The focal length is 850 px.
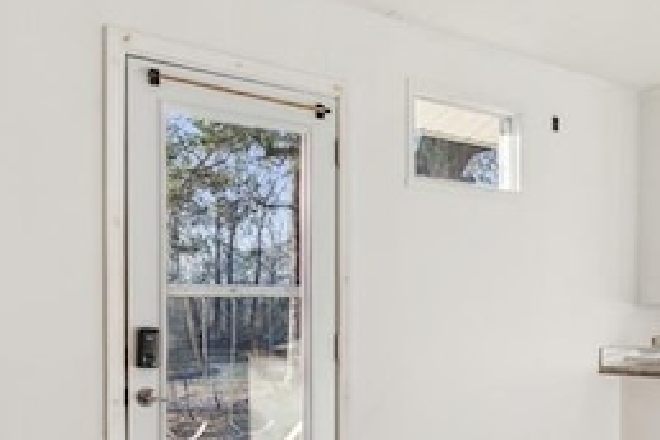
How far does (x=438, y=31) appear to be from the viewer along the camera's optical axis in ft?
13.5

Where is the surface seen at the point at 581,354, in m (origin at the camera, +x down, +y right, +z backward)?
(0.74, 1.39, -4.48)

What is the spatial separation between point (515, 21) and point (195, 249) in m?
1.79

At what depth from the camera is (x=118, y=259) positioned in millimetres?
3247

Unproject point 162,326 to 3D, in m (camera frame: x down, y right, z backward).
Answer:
(0.41, -0.62, -3.33)

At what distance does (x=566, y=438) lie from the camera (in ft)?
14.3

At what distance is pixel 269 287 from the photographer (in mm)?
3583

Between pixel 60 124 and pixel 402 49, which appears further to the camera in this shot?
pixel 402 49

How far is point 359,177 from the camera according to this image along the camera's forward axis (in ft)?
12.5

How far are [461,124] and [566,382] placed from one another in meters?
1.49

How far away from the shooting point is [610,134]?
4.75 metres

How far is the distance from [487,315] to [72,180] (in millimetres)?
2003

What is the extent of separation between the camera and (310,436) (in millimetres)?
3601

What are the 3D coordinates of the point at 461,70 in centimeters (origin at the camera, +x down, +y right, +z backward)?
(-73, 66, -419)

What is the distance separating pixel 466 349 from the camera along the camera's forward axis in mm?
4045

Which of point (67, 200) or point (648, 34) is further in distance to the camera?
point (648, 34)

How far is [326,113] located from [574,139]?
1583 mm

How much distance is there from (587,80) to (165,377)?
9.23ft

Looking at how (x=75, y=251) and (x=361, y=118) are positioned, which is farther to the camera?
(x=361, y=118)

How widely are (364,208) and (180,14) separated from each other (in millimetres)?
1073

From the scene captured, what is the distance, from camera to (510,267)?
13.9 feet
